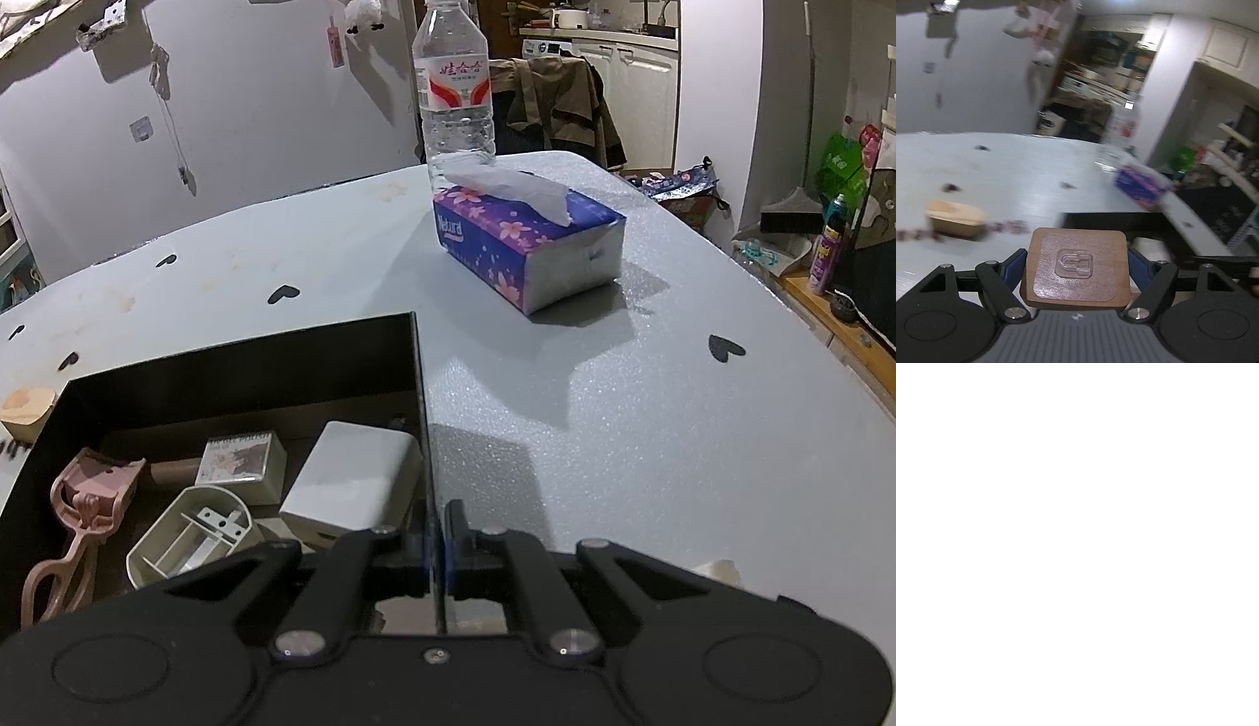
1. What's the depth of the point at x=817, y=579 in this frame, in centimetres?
14.1 centimetres.
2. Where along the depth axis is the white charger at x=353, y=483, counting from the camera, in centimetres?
17.8 centimetres.
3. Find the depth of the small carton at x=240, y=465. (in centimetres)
19.9 centimetres.
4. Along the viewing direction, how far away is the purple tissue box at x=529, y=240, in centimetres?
27.0 centimetres.
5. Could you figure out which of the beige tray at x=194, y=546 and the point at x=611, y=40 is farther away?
The point at x=611, y=40.
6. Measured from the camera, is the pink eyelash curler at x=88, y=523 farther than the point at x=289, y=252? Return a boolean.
False
